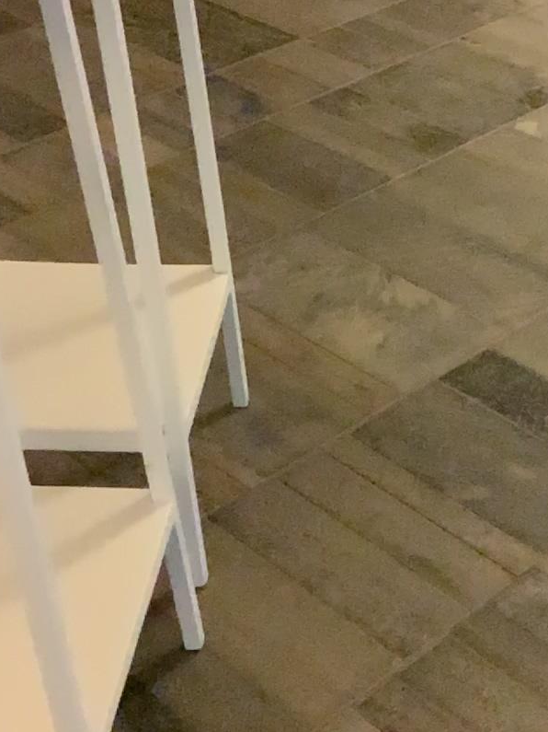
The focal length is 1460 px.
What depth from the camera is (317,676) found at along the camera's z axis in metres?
2.09

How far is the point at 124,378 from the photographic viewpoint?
6.00 feet

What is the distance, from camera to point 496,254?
3001mm

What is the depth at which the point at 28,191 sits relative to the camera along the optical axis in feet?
10.7

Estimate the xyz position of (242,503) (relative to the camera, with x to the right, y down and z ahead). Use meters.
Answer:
(-0.05, 0.22, 2.42)

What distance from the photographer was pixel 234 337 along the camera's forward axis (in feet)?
8.42

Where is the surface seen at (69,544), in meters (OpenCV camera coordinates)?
(-0.26, 0.23, 1.89)

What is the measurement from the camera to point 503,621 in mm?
2146

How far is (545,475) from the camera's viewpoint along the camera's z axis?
2.41 meters

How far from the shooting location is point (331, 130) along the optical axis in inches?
138

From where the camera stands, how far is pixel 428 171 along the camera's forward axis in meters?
3.32
